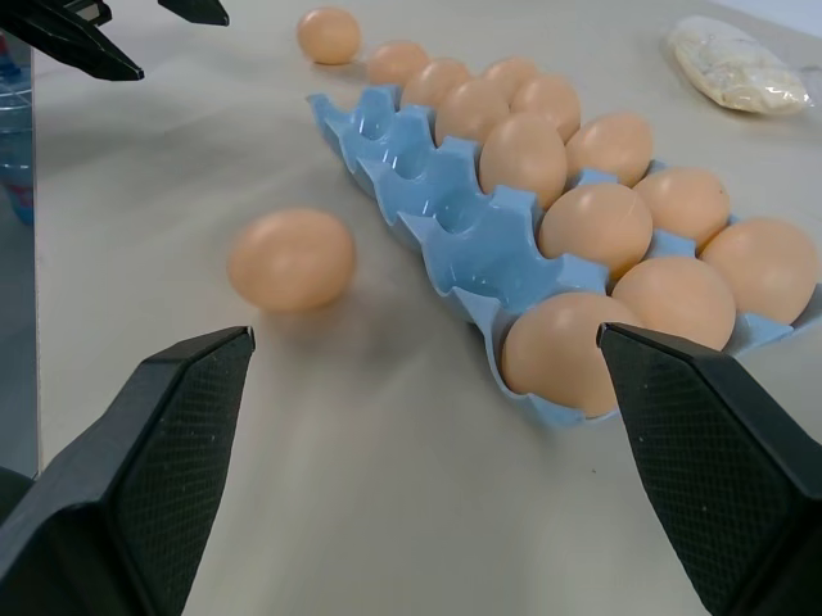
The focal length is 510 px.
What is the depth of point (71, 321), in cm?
19.9
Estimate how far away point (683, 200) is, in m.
0.206
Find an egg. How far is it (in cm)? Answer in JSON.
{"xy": [766, 257], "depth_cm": 18.9}
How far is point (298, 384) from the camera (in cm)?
18.1
